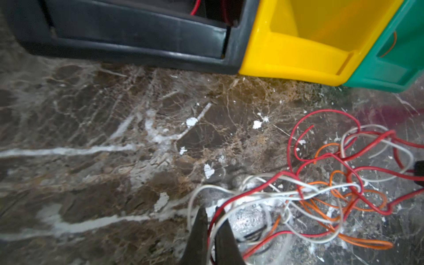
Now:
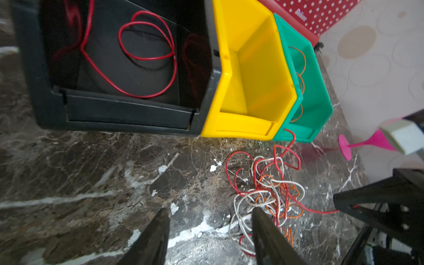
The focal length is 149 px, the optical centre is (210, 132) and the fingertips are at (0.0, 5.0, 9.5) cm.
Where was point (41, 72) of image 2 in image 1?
out of view
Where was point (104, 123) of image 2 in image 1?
[105, 44]
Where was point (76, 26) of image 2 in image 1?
out of view
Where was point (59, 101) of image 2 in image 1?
[35, 5]
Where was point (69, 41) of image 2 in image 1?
out of view
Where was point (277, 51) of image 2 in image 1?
out of view
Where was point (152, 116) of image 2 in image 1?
[170, 36]
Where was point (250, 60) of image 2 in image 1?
out of view
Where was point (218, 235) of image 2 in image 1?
[268, 209]
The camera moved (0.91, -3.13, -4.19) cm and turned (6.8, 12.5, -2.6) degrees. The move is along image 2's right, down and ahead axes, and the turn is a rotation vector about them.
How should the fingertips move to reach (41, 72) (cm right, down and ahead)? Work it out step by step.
Match in image 1: out of view, so can't triangulate
Depth ≈ 8.3 cm
Right of the camera ≈ -9.4 cm
Down from the camera ≈ -3.1 cm
From the fingertips = (right, down, depth) - fingertips = (-9.4, -3.1, 8.3) - (0.0, 5.0, 9.5) = (-9.4, -8.1, -1.2) cm
Between the fingers? no
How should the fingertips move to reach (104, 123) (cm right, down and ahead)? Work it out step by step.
Match in image 1: (105, 44)
Lens distortion: small
Without the rotation = (105, 44) rotated by (-6.8, -12.5, 2.6) degrees = (62, 46)
Shift in y = 46 - 123 = -77 px
Pixels from centre = 46 - 132 = -86 px
Depth = (focal length * move down - pixels from centre * move ahead) / shift = (149 * (-3.13) - (-86) * (-4.19)) / (-77) = (-466.37 - 360.34) / (-77) = -826.71 / (-77) = 10.7 cm
Right of the camera = (x - centre x) * depth / focal length = (104 - 210) * 10.7 / 149 = -7.6 cm
Down from the camera = (y - centre y) * depth / focal length = (123 - 132) * 10.7 / 149 = -0.6 cm
From the fingertips = (right, down, depth) - fingertips = (-7.6, -0.6, 10.7) - (0.0, 5.0, 9.5) = (-7.6, -5.6, 1.2) cm
Between the fingers? no
